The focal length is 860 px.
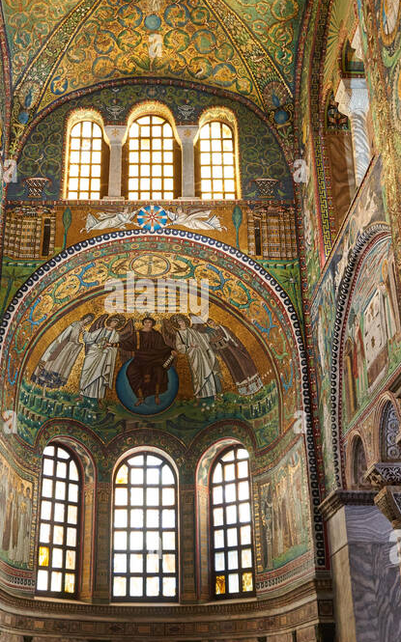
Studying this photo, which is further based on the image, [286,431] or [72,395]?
[72,395]

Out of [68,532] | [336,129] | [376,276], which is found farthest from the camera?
[68,532]

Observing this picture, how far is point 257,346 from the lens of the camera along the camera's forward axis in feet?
59.0

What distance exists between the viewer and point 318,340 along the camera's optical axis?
15.9 meters

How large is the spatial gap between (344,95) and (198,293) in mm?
5036

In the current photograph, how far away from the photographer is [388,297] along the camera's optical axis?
12442mm

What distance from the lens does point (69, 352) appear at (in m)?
19.1

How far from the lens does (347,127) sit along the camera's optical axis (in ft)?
53.8

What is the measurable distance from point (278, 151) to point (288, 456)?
6.24m

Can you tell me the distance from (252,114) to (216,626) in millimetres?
10969

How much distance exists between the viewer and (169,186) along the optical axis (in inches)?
702

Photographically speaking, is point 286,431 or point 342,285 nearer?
point 342,285

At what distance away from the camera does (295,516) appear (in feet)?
53.4

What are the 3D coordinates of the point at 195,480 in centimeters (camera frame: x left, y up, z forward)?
(12, -377, 2024)

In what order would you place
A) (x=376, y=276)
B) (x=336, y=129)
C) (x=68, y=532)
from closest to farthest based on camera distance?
1. (x=376, y=276)
2. (x=336, y=129)
3. (x=68, y=532)

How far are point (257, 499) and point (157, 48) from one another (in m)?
9.68

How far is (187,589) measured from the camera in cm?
1930

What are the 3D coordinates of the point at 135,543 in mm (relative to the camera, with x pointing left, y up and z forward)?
(1513, -5184, 19870)

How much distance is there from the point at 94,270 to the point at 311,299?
173 inches

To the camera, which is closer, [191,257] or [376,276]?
[376,276]

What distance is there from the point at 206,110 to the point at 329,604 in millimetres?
10190

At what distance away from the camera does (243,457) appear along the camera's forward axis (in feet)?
65.5

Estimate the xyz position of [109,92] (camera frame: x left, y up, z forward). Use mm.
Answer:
(1934, 4849, 18272)
